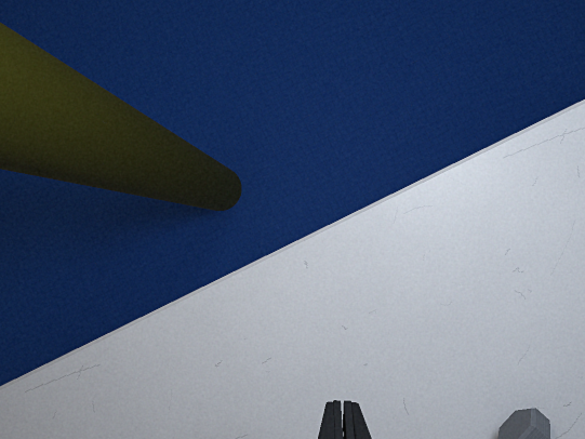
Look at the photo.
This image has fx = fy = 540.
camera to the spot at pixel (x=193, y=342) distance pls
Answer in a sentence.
The spot at pixel (x=193, y=342) sits about 296 mm away.
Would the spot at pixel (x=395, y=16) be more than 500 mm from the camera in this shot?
yes
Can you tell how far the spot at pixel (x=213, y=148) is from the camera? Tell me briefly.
Close to 1101 mm.
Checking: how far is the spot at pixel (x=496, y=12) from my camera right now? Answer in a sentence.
It's about 1069 mm away.
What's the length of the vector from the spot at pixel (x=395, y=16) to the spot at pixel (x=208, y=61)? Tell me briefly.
About 384 mm apart.
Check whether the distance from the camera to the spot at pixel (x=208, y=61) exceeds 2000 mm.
no
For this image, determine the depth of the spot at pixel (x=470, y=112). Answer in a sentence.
I'd estimate 1068 mm.
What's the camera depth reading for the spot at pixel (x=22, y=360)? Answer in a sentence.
Its depth is about 1118 mm.
